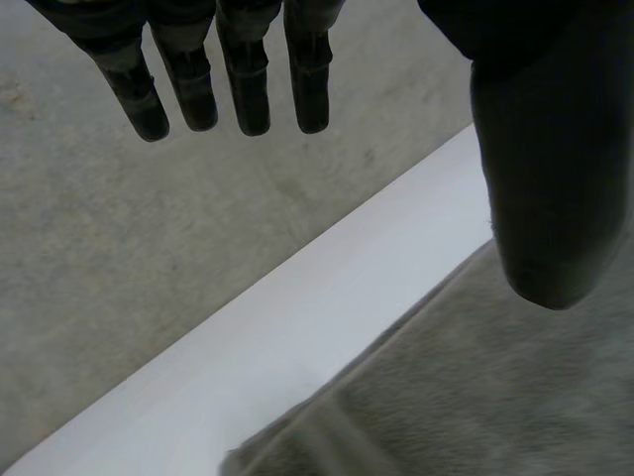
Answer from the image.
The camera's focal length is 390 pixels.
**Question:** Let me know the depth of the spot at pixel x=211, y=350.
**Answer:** ~53.1 cm

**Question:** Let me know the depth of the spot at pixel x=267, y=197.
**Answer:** ~68.3 cm

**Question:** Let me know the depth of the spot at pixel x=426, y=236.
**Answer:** ~50.9 cm

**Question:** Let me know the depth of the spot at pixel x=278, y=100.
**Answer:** ~68.2 cm

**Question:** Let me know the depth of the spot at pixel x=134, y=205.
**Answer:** ~58.3 cm

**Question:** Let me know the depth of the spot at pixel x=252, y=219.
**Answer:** ~67.1 cm

